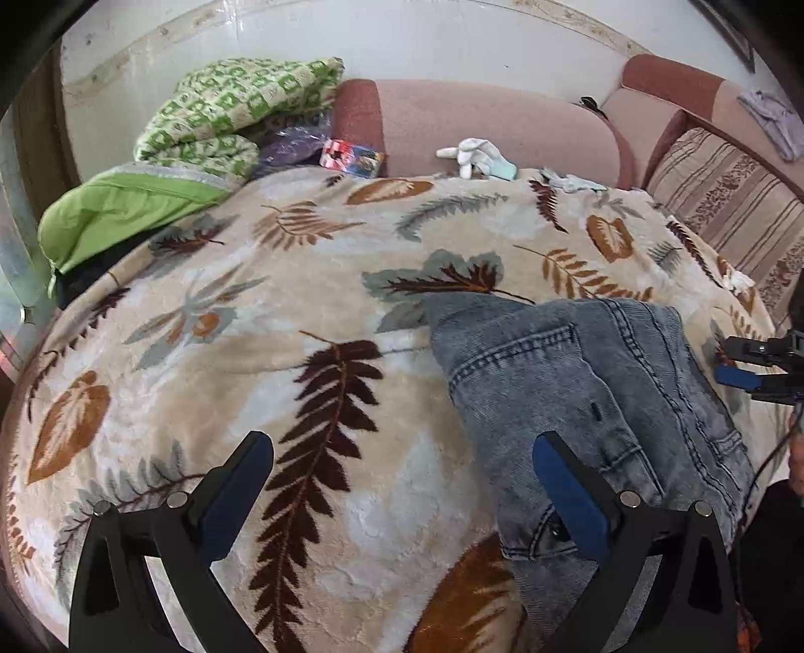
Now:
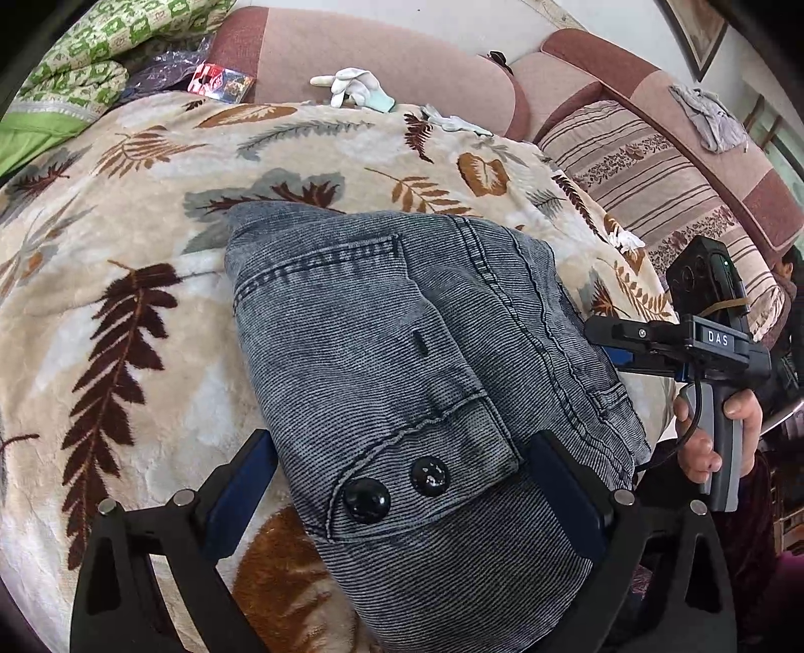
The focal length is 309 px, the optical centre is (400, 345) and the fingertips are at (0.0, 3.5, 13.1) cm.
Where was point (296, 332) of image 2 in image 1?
[510, 406]
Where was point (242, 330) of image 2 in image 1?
[465, 404]
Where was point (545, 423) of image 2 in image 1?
[679, 467]
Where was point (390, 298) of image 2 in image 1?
[572, 377]
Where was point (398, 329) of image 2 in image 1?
[580, 402]
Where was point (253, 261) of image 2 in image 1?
[466, 348]
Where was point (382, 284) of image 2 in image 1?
[566, 366]
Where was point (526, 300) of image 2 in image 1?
[664, 368]
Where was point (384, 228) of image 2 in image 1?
[561, 318]
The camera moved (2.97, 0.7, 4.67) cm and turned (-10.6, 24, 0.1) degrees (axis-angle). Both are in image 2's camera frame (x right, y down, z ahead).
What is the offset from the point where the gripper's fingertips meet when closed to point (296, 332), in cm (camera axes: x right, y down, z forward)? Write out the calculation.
In image 1: (510, 406)
Lens distortion: too large to triangulate
Depth ≈ 11.4 cm
Right of the camera ≈ -4.0 cm
Down from the camera ≈ -0.5 cm
From the fingertips = (right, down, depth) - fingertips = (-4.0, -0.5, 11.4) - (0.0, 3.5, 13.1) = (-4.0, -4.0, -1.7) cm
Between the fingers? no
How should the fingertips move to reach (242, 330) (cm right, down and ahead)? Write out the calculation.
In image 1: (465, 404)
Lens distortion: too large to triangulate
Depth ≈ 11.6 cm
Right of the camera ≈ -6.6 cm
Down from the camera ≈ -0.6 cm
From the fingertips = (right, down, depth) - fingertips = (-6.6, -0.6, 11.6) - (0.0, 3.5, 13.1) = (-6.6, -4.1, -1.5) cm
Between the fingers? no
